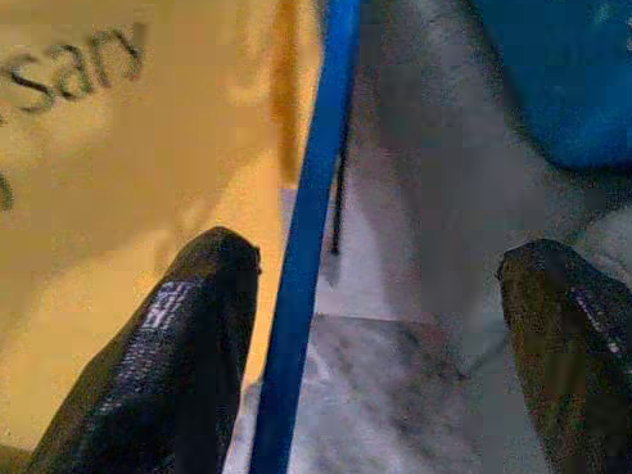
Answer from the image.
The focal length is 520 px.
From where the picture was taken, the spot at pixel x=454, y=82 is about 607 mm away.
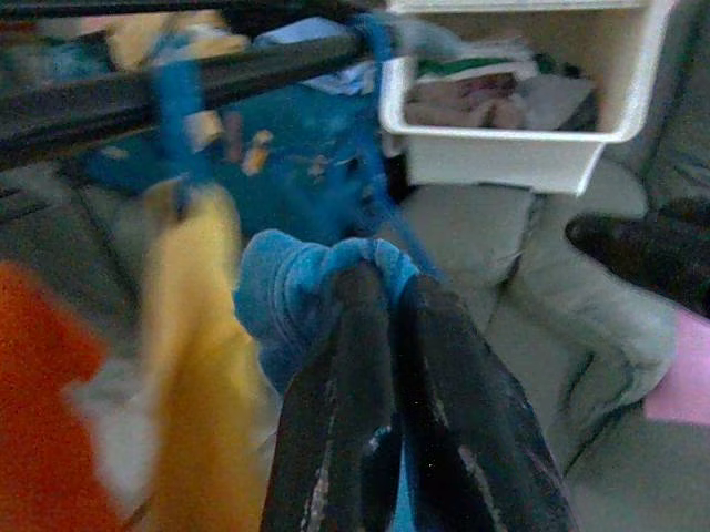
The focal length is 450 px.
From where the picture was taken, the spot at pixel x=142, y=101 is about 139 mm away.
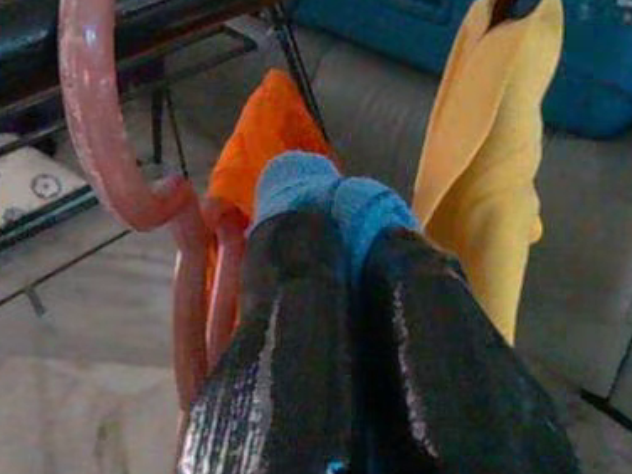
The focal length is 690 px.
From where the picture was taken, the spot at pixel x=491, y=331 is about 71 mm away.
